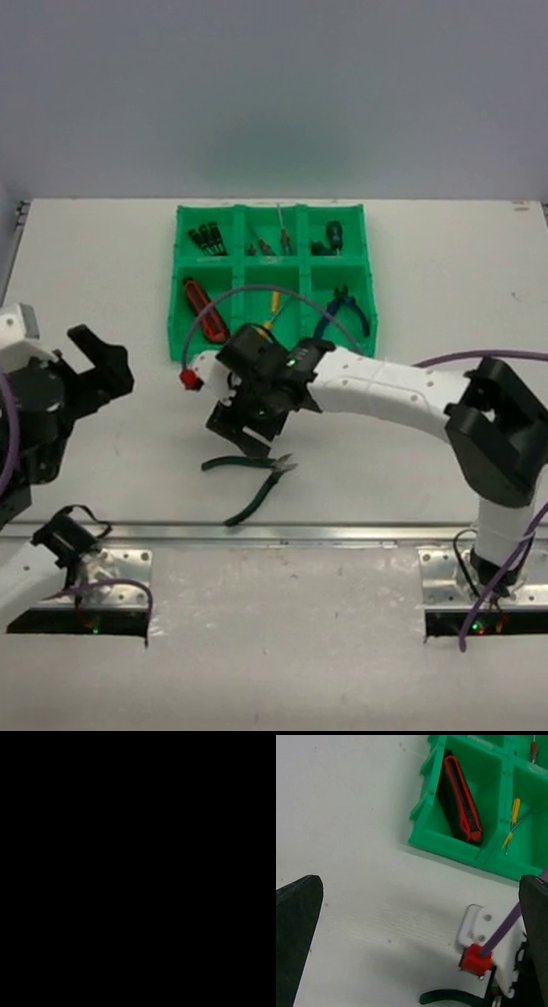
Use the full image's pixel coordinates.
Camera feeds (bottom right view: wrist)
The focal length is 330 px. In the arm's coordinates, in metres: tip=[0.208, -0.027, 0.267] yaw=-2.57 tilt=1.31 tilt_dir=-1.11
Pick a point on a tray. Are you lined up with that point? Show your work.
Tray: pixel (439, 837)
Going straight down, the gripper lands at: (337, 946)
Error right in the picture: about 0.117 m
Error up in the picture: about 0.145 m
Picture right, in the arm's axes = (cos(yaw), sin(yaw)) = (cos(-2.57), sin(-2.57)) = (-0.841, -0.541)
Picture up, in the arm's axes = (-sin(yaw), cos(yaw)) = (0.541, -0.841)
Move = error right * picture right + error up * picture up = 0.117 * (-0.841, -0.541) + 0.145 * (0.541, -0.841) = (-0.020, -0.185) m
New position = tip + move = (0.208, -0.027) + (-0.020, -0.185) = (0.188, -0.212) m
Distance to move = sqrt((-0.020)^2 + (-0.185)^2) = 0.186 m
Lined up (within 0.02 m)? 0.186 >= 0.02, so no
